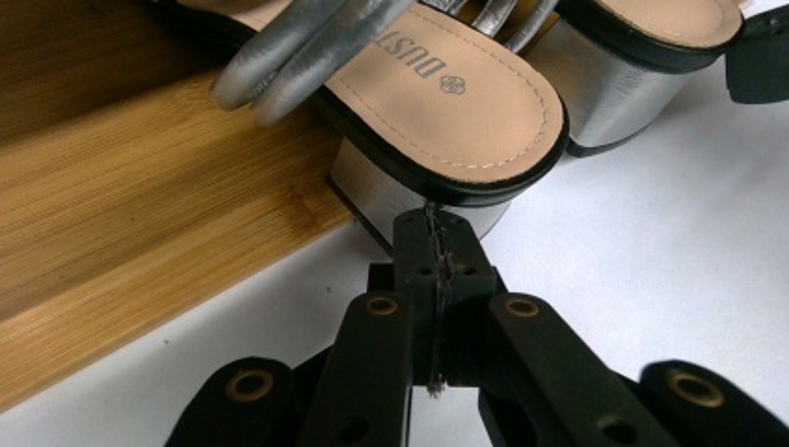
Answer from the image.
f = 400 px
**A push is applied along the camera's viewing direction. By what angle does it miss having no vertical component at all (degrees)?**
65

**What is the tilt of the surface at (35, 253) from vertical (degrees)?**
89

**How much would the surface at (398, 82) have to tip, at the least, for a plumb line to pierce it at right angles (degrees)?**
9

